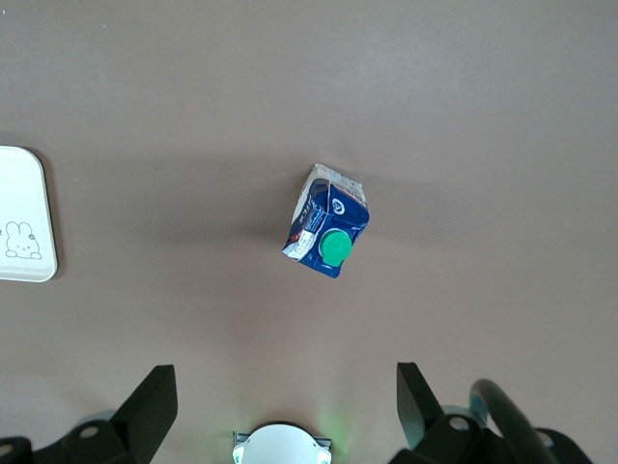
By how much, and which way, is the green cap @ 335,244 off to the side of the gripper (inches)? 1.4 inches to the right
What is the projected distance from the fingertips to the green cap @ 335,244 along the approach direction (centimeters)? 21.2 centimeters
